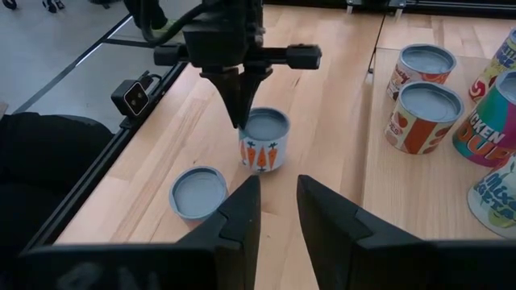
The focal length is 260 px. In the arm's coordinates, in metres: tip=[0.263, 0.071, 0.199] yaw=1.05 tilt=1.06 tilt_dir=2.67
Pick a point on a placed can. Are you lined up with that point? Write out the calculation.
Placed can: pixel (429, 109)
Where the gripper would land, going straight down: (283, 286)
Offset right in the image ≈ 0.169 m
Offset up in the image ≈ 0.152 m
Image right, in the arm's axes = (cos(yaw), sin(yaw)) = (cos(1.05), sin(1.05)) = (0.498, 0.867)
Image up, in the arm's axes = (-sin(yaw), cos(yaw)) = (-0.867, 0.498)
Move = offset right · image right + offset up · image up = 0.169 · (0.498, 0.867) + 0.152 · (-0.867, 0.498) = (-0.048, 0.222) m
Target = tip + move = (0.263, 0.071) + (-0.048, 0.222) = (0.215, 0.293) m
Length of the move = √((-0.048)² + 0.222²) = 0.227 m
Lined up (within 0.02 m)? 0.227 ≥ 0.02, so no
